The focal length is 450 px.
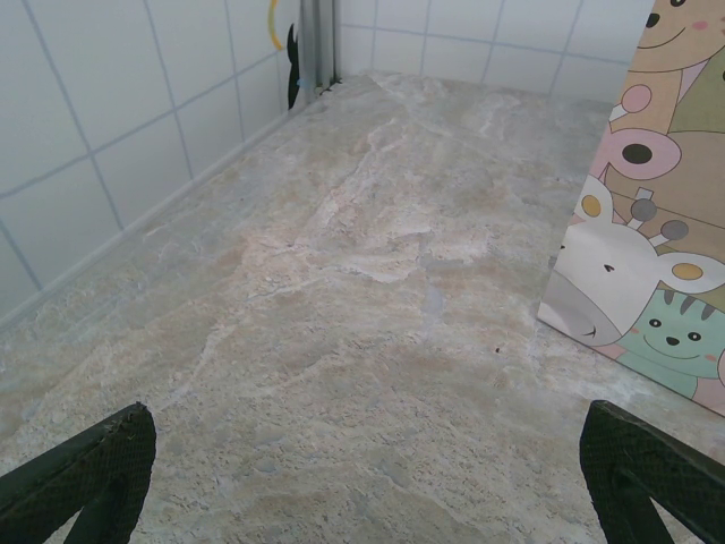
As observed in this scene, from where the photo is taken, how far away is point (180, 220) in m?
0.274

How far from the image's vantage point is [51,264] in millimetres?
286

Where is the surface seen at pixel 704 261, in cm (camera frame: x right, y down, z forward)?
(11.7, -0.4, 14.9)

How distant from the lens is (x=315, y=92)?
0.535 metres

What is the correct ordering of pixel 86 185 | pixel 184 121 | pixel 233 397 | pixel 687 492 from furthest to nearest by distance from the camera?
pixel 184 121 → pixel 86 185 → pixel 233 397 → pixel 687 492

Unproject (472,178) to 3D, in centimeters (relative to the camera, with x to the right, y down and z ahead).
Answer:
(8.0, -6.9, 31.9)

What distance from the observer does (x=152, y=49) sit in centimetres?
31.8

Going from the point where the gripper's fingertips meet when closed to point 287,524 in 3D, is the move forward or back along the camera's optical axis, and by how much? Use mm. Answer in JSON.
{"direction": "forward", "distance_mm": 47}

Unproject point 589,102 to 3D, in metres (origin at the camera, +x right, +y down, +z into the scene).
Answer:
(0.231, -0.173, 0.444)

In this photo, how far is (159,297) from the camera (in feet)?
0.729

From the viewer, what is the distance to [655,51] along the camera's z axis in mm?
130

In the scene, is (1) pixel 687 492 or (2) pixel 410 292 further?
(2) pixel 410 292

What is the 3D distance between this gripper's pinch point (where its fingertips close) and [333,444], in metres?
0.076

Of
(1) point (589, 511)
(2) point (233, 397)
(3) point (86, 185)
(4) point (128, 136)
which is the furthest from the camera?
(4) point (128, 136)

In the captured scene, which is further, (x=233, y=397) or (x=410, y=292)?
(x=410, y=292)

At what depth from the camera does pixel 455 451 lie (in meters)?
0.163

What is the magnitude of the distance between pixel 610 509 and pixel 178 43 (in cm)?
38.7

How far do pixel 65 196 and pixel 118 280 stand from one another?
99mm

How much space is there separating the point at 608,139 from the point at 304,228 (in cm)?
16.9

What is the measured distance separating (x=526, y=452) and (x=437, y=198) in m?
0.178

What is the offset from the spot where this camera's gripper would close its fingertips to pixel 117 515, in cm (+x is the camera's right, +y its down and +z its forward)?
(-4.7, 1.2, -1.3)

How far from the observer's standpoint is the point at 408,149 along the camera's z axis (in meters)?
0.355

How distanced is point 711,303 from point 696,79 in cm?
7.7

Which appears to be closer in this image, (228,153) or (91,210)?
(91,210)

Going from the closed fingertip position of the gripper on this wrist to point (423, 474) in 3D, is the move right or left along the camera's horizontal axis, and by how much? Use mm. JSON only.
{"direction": "right", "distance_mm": 21}

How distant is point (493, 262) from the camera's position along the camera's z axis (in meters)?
0.246

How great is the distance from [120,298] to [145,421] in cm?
15.0
